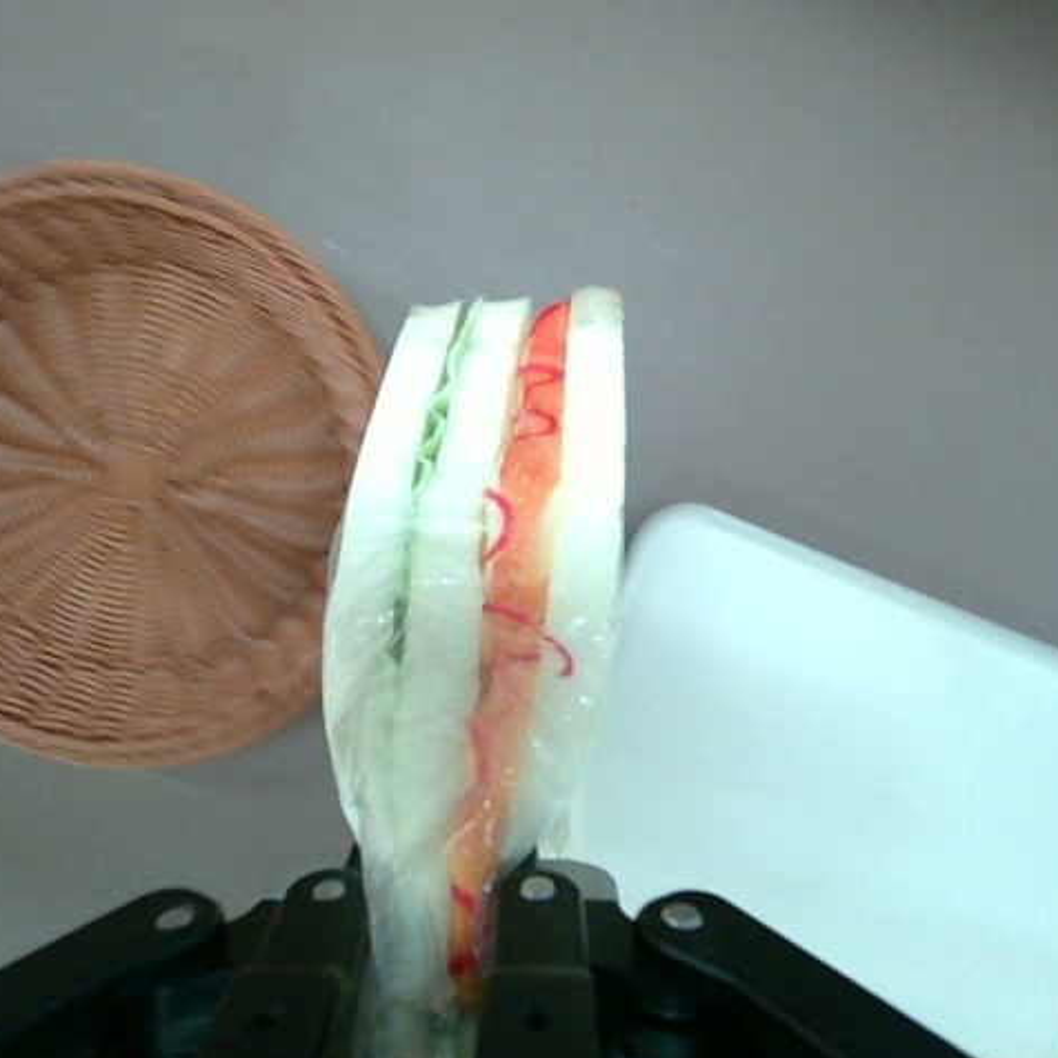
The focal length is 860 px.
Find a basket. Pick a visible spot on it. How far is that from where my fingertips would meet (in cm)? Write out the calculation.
Where the fingertips would meet: at (460, 821), depth ≈ 16.3 cm
Basket: at (96, 387), depth ≈ 44.9 cm
Forward = object depth - fingertip depth = 44.9 - 16.3 = 28.6 cm
Right of the fingertips ≈ -21.2 cm
Down from the fingertips ≈ -13.5 cm
Straight-line distance = √(forward² + right² + down²) = √(28.6² + (-21.2)² + (-13.5)²) = 38.1 cm
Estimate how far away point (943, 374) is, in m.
0.467
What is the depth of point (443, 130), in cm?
44.6
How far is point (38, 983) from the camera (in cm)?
9.7
